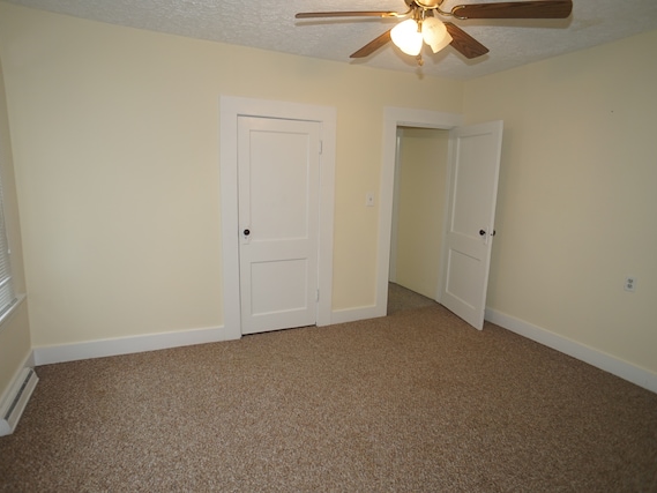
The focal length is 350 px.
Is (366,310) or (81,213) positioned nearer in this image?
(81,213)

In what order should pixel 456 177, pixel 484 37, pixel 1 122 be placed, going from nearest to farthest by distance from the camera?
pixel 1 122 < pixel 484 37 < pixel 456 177

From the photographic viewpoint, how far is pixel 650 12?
2216 millimetres

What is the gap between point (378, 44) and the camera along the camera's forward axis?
2.04 meters

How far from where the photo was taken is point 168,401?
2.28m

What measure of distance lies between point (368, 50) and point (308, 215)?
1.56 metres

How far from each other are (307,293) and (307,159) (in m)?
1.29

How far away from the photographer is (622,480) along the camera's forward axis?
1.78m

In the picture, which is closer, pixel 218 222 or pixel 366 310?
pixel 218 222

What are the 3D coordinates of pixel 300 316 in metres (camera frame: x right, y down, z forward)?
(-0.28, 0.70, 3.49)

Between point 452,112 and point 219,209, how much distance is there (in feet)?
8.66

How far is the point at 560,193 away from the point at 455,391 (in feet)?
6.35

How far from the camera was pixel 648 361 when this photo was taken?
2615 millimetres

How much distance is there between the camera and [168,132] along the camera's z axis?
8.94 feet

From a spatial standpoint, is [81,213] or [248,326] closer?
[81,213]

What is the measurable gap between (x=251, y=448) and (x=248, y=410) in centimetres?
33

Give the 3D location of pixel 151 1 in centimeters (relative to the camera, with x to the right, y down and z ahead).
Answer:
(-108, -150, 213)

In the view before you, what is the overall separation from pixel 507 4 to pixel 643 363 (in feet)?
8.75

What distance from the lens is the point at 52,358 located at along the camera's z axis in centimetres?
265

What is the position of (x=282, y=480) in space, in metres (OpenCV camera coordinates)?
(-0.23, 1.14, 1.72)

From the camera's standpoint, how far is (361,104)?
337 cm

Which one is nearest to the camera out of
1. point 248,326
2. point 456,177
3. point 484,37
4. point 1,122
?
point 1,122

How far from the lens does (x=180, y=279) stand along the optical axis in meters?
2.95
